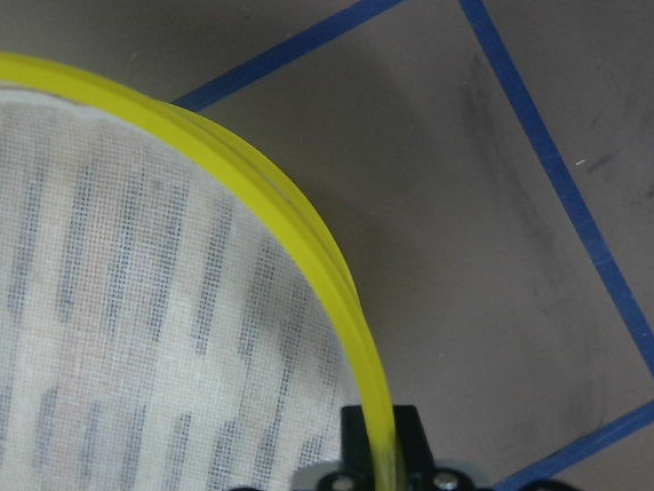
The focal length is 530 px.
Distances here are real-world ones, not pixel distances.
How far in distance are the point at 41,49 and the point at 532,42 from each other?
0.770 ft

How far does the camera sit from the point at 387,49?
251 millimetres

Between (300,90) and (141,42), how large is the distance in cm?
7.9

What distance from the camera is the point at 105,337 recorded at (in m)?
0.180

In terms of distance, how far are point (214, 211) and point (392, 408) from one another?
82mm

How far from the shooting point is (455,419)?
256mm

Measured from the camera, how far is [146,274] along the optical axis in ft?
0.569

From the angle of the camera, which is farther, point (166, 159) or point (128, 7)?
point (128, 7)

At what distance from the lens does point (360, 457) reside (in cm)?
12.7

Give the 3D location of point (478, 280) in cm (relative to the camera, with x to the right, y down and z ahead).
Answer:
(7.3, 1.7, 25.4)

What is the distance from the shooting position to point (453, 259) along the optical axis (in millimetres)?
254

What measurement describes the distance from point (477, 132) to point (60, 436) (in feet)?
0.705

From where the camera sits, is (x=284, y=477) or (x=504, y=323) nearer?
(x=284, y=477)

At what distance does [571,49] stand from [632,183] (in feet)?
0.233

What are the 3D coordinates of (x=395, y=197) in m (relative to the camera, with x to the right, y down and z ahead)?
(0.033, -0.023, 0.253)

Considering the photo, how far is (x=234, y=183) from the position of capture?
128mm

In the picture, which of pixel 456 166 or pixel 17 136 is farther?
pixel 456 166

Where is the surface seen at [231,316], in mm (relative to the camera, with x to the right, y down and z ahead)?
(-31, 23, 174)

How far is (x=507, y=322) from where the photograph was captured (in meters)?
0.254

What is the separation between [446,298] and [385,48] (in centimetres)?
12.3

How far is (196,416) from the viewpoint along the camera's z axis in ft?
0.592
